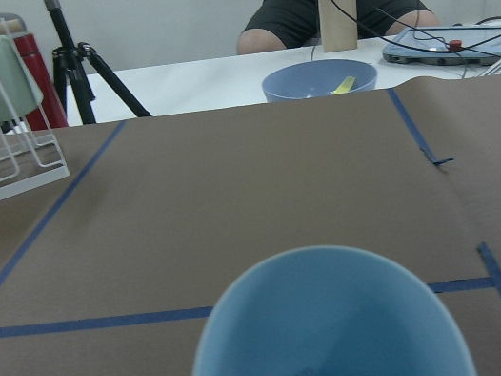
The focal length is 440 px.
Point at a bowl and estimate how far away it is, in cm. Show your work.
Position in the image: (316, 78)
Endpoints: (262, 85), (376, 71)
Size in the image = sqrt((376 - 262)^2 + (85 - 71)^2) = 115 px
Real size ≈ 19.7 cm
Distance = focal length * real size / size in the image = 440 * 19.7 / 115 = 75.4 cm
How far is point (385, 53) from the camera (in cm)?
106.9
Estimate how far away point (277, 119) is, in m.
0.605
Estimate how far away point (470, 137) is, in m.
0.496
